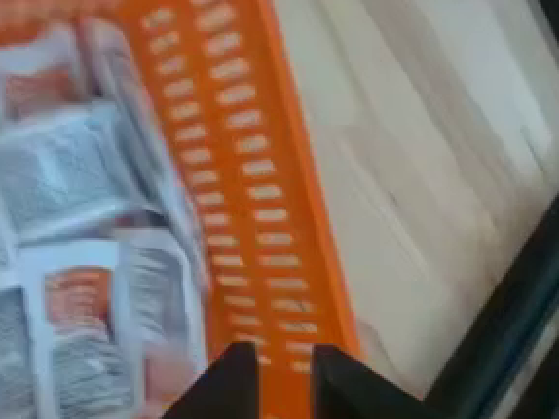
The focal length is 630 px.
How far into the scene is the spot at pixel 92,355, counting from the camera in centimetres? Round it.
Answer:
About 17 cm.
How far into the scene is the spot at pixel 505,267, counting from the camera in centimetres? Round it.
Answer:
About 30 cm.
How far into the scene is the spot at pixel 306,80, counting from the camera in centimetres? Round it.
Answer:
About 24 cm.
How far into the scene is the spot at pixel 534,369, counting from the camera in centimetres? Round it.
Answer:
About 30 cm.
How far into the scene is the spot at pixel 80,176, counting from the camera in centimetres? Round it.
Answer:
About 16 cm.
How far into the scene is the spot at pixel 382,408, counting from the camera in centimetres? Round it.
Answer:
About 8 cm.
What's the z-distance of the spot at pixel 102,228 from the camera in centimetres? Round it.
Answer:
About 17 cm.
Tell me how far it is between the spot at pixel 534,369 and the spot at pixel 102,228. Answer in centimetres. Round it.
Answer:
About 22 cm.
